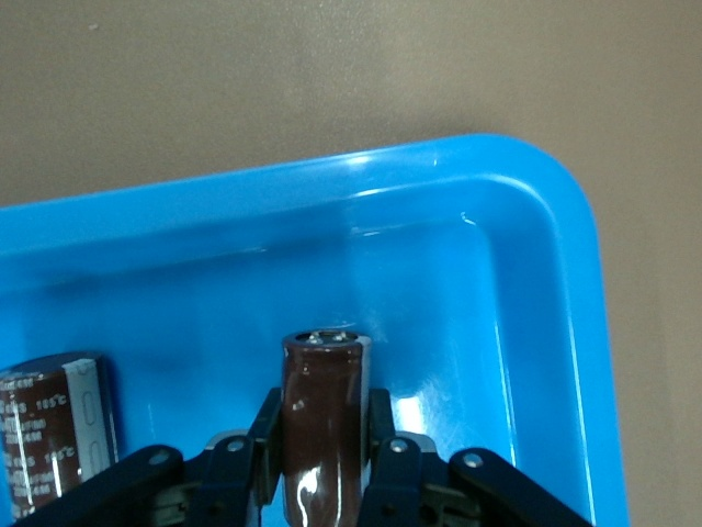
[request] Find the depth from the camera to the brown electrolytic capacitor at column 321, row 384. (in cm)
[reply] Around 12.7cm.
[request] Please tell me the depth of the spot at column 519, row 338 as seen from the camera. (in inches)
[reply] I'd estimate 6.1in.
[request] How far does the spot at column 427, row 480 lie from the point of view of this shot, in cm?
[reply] I'd say 10.9cm.
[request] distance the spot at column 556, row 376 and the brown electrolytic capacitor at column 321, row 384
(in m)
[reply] approx 0.080m
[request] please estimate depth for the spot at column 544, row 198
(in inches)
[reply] The camera is 5.1in from the spot at column 544, row 198.
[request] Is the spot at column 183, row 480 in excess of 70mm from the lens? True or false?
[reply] True.
